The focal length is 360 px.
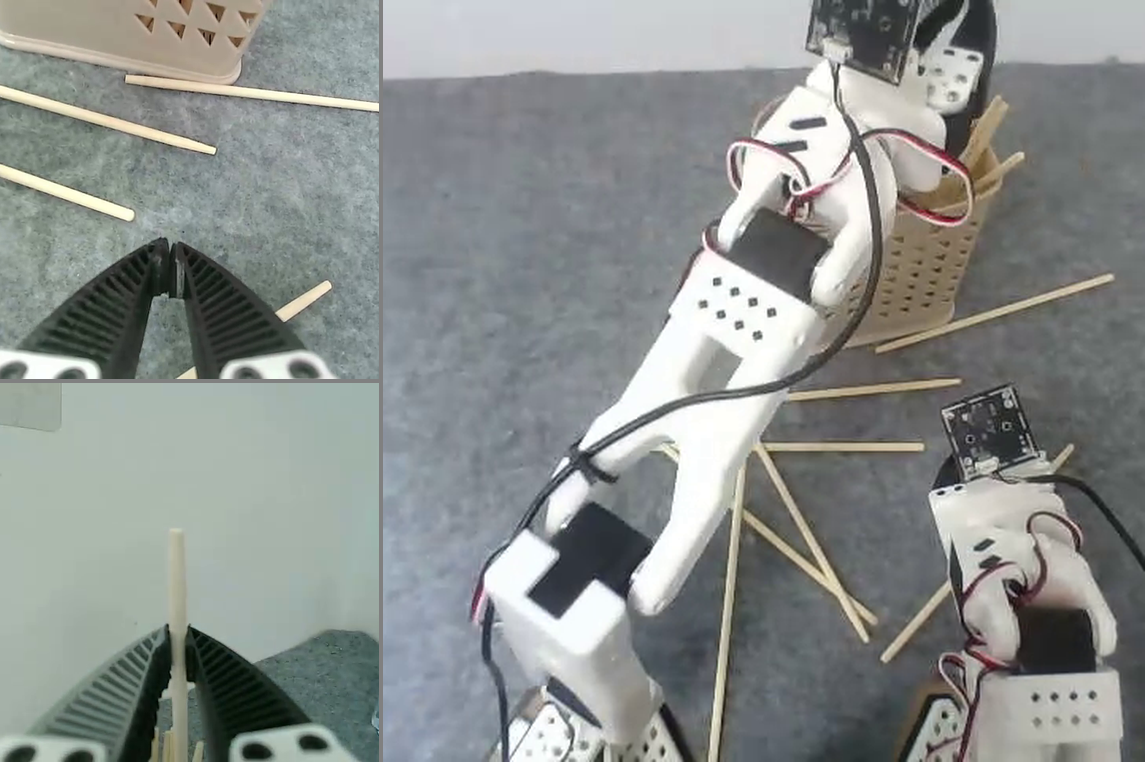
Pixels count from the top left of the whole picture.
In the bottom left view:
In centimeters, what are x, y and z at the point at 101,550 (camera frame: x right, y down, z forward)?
(-9.4, -2.3, 38.5)

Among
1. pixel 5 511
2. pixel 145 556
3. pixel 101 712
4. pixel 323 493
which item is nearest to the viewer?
pixel 101 712

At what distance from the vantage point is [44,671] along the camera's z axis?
0.41m

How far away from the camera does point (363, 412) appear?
1.660ft

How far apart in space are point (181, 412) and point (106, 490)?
10.7cm

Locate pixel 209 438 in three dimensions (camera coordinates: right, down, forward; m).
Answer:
(0.022, -0.146, 0.389)

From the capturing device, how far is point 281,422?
0.43 metres

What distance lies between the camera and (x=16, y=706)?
378mm

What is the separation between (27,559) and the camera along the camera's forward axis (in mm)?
342

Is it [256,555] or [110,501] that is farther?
[256,555]

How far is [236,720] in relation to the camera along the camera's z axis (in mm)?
85

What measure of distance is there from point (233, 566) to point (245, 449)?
16.4cm

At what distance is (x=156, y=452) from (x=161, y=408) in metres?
0.04

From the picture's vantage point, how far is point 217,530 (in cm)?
46.0

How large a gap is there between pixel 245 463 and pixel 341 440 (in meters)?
0.17

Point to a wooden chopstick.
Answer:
[175,580]

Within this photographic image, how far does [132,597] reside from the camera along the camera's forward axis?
1.455 ft

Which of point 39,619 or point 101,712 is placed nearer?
point 101,712
